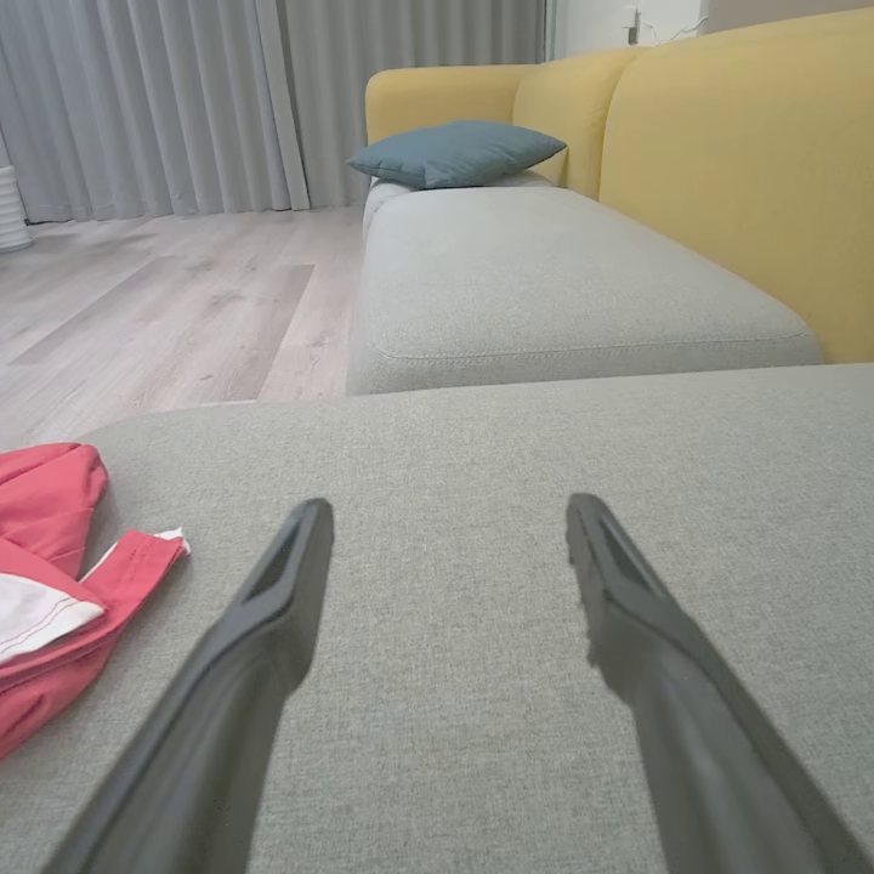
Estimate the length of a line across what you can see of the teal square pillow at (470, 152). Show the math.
True size ≈ 64.6 cm
Opposite edges: (349, 161), (565, 146)
Size in the image = sqrt((565 - 349)^2 + (161 - 146)^2) = 217 px
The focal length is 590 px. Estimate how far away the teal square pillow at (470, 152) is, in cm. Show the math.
Depth = focal length * true size / size in the image = 590 * 64.6 / 217 = 175.6 cm
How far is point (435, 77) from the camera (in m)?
2.57
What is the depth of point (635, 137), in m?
1.31
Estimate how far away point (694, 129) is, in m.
1.05
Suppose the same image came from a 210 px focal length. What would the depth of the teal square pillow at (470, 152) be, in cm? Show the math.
Depth = focal length * true size / size in the image = 210 * 64.6 / 217 = 62.5 cm
